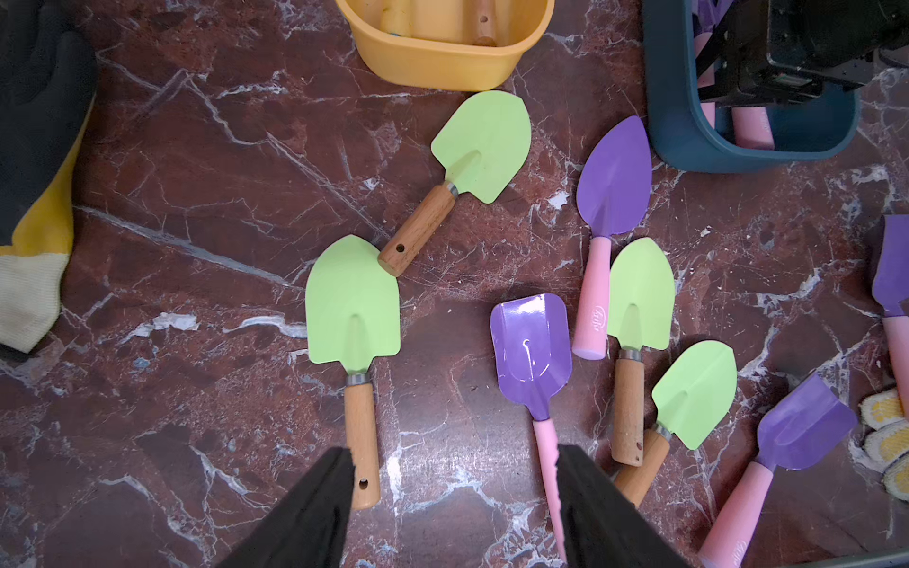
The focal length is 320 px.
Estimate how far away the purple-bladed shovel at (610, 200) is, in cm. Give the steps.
Actual span ≈ 19.7 cm
Edges: (574, 330), (635, 116)
Apparent span = √((635 − 574)² + (330 − 116)²) = 223 px
Distance = focal length × actual span / apparent span = 320 × 19.7 / 223 = 28.3 cm
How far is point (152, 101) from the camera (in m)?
0.255
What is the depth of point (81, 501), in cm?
23.3
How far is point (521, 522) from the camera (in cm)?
27.8
